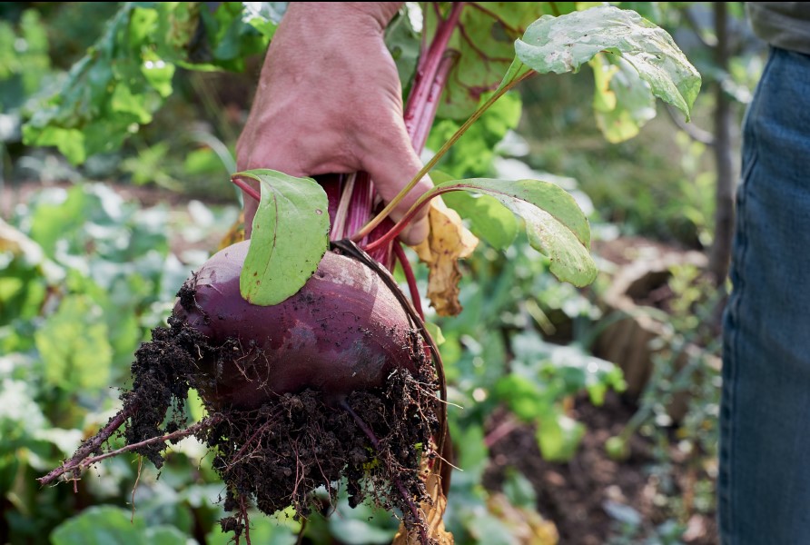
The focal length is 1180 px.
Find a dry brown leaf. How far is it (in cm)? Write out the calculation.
Pixel: (445, 256)
Opposite edges: (440, 199), (444, 315)
Span in pixels = √((444 − 440)² + (315 − 199)²) = 116 px
Actual span ≈ 7.5 cm
Distance from the camera = focal length × actual span ÷ span in pixels = 1180 × 7.5 ÷ 116 = 76.3 cm
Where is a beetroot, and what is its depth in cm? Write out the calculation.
Pixel: (299, 331)
Opposite edges: (173, 313), (420, 339)
Span in pixels = √((420 − 173)² + (339 − 313)²) = 248 px
Actual span ≈ 13.6 cm
Distance from the camera = focal length × actual span ÷ span in pixels = 1180 × 13.6 ÷ 248 = 64.7 cm
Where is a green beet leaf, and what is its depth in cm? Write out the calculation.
Pixel: (610, 39)
Opposite edges: (527, 30), (699, 75)
Span in pixels = √((699 − 527)² + (75 − 30)²) = 178 px
Actual span ≈ 8.9 cm
Distance from the camera = focal length × actual span ÷ span in pixels = 1180 × 8.9 ÷ 178 = 59.0 cm
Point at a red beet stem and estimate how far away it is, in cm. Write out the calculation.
Pixel: (409, 279)
Opposite edges: (396, 242), (423, 320)
Span in pixels = √((423 − 396)² + (320 − 242)²) = 83 px
Actual span ≈ 5.2 cm
Distance from the camera = focal length × actual span ÷ span in pixels = 1180 × 5.2 ÷ 83 = 73.9 cm
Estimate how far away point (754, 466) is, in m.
0.80
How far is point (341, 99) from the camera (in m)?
0.68
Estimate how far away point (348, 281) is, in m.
0.65
